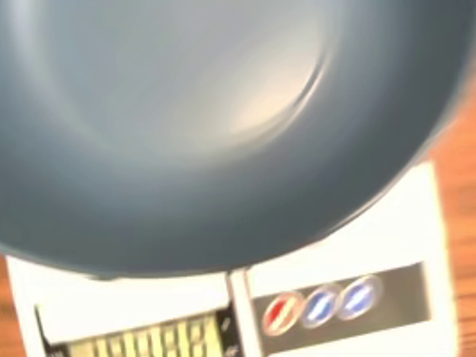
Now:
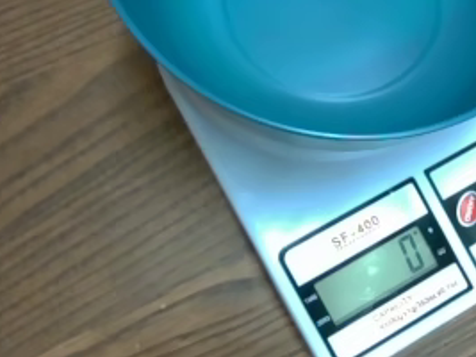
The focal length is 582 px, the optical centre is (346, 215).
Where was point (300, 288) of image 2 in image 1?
[50, 346]
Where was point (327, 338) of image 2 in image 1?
out of view
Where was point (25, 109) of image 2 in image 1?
out of view
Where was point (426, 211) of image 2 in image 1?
[229, 303]
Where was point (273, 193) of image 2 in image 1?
hidden
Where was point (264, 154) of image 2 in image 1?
hidden
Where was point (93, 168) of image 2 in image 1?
out of view
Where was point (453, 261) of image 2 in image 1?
out of view
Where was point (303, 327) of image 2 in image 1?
out of view
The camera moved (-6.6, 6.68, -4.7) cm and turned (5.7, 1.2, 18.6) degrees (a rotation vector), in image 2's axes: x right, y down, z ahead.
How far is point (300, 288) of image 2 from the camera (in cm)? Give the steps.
In image 1: (50, 346)
Lens distortion: small
Without the rotation = (50, 346) rotated by (-5.7, -1.2, -18.6) degrees = (93, 504)
Parallax in y = 504 - 288 = 216 px
Pixels from centre = 504 - 215 = 289 px
Depth = (focal length · move down - pixels from centre · move ahead) / parallax = (582 · 6.68 - 289 · (-4.7)) / 216 = (3887.76 - (-1358.3)) / 216 = 5246.06 / 216 = 24.3 cm
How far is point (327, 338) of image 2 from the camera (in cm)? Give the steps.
In image 1: out of view, so can't triangulate
Depth ≈ 24.0 cm
